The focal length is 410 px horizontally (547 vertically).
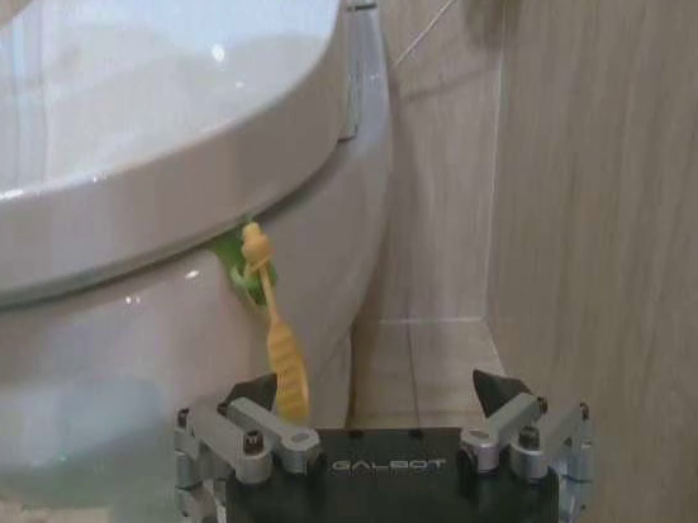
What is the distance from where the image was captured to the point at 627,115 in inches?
16.61

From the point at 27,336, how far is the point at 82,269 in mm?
42

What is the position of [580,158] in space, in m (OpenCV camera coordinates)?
(0.299, -0.099, 0.518)

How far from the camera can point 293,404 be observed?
0.27 meters

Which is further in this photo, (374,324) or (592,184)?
(374,324)

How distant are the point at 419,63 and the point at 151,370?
0.74 meters

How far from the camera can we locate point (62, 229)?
0.633ft

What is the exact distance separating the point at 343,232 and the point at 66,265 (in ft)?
0.76

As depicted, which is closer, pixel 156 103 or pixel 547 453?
pixel 547 453

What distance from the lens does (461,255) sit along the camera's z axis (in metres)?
0.91

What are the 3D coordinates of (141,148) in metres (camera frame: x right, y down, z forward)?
(-0.112, -0.046, 0.223)

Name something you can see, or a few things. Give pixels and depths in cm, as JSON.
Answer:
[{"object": "toilet bowl", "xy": [142, 369], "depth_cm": 23.1}]

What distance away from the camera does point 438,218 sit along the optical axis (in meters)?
0.90

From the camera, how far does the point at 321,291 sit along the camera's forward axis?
1.153 feet

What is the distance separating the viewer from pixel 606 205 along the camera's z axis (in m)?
0.46

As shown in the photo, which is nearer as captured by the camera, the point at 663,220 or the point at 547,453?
the point at 547,453

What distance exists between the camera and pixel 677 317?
1.162ft

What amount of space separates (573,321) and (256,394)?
19.56 inches
